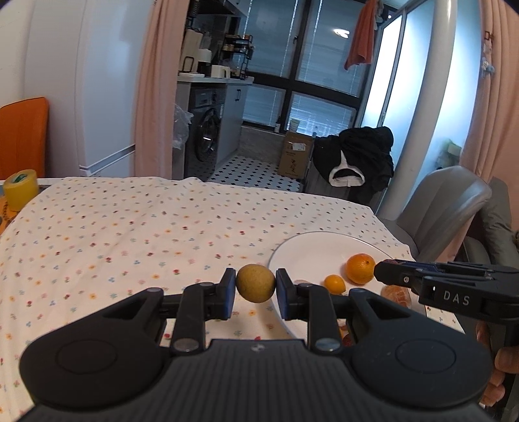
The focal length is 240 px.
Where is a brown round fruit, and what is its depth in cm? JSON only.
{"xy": [255, 280], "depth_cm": 13.9}
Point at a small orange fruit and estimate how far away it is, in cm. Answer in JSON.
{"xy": [359, 268], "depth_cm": 28.5}
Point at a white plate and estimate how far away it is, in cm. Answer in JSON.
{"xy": [312, 255], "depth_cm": 30.8}
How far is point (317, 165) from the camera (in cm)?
113.5
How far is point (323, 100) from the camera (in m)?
2.404
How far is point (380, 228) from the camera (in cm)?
45.7
